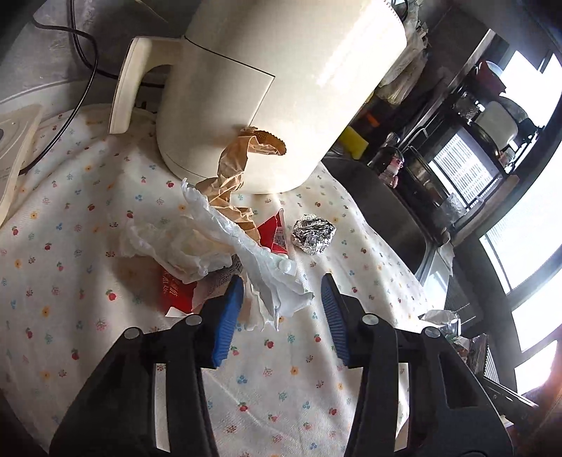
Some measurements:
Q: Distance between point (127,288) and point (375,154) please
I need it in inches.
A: approx. 24.9in
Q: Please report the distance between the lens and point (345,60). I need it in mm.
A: approx. 132mm
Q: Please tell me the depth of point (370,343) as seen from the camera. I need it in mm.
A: approx. 64mm
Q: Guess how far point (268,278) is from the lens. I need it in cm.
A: approx. 10.7cm
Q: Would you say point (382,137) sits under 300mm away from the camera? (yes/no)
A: no
